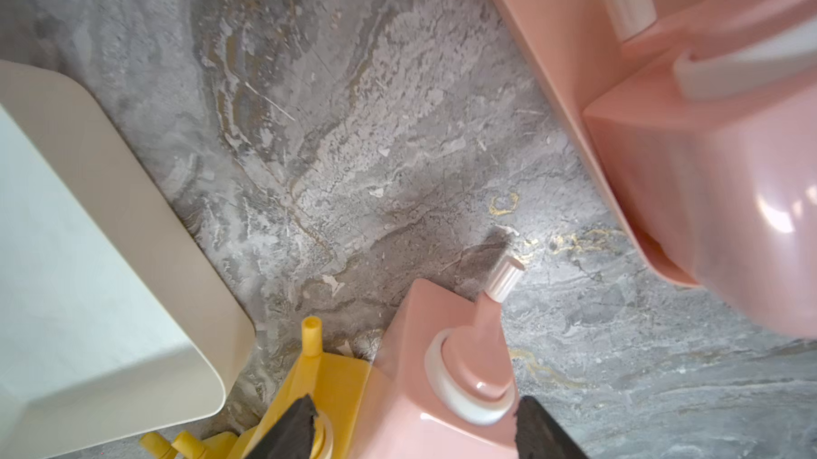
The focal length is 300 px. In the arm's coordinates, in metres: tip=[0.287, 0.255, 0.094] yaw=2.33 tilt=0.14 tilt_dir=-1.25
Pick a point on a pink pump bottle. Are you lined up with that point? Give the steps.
Pink pump bottle: pixel (432, 447)
Spot straight below the gripper: (424, 373)
Offset right in the image ~ 0.004 m
Offset up in the image ~ -0.020 m
Image right, in the arm's axes = (cos(yaw), sin(yaw)) = (cos(2.33), sin(2.33)) = (-0.688, 0.725)
Image up, in the arm's axes = (-sin(yaw), cos(yaw)) = (-0.725, -0.688)
Move = offset right * image right + offset up * image up = 0.004 * (-0.688, 0.725) + (-0.020) * (-0.725, -0.688) = (0.012, 0.017) m
Target = tip + move = (0.287, 0.255) + (0.012, 0.017) = (0.299, 0.272) m
Length of the move = sqrt(0.012**2 + 0.017**2) = 0.021 m
Lined up (within 0.02 m)? 0.021 >= 0.02, so no
